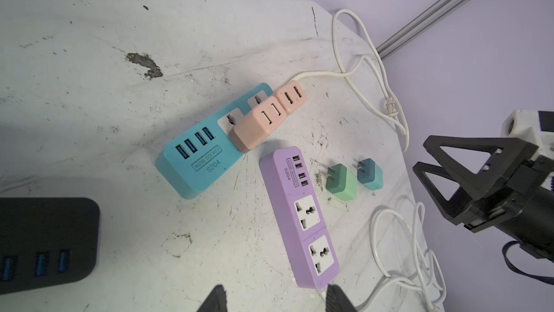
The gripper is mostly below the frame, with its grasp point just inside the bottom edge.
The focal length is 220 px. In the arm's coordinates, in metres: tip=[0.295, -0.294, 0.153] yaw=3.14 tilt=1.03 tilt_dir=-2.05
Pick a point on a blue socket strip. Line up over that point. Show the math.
Blue socket strip: at (193, 167)
Where the gripper would land: (184, 287)
Error right in the picture ~ -0.017 m, ignoring height (the point only appears right of the landing spot because of the viewpoint)
Error up in the picture ~ 0.091 m
Picture right, in the arm's axes = (cos(yaw), sin(yaw)) = (cos(3.14), sin(3.14)) = (-1.000, 0.002)
Picture up, in the arm's axes = (-sin(yaw), cos(yaw)) = (-0.002, -1.000)
Move = error right * picture right + error up * picture up = -0.017 * (-1.000, 0.002) + 0.091 * (-0.002, -1.000) = (0.017, -0.091) m
Target = tip + move = (0.295, -0.294) + (0.017, -0.091) = (0.312, -0.385) m
Length of the move = sqrt(0.017**2 + (-0.091)**2) = 0.093 m
Lined up already (within 0.02 m)? 0.093 >= 0.02, so no
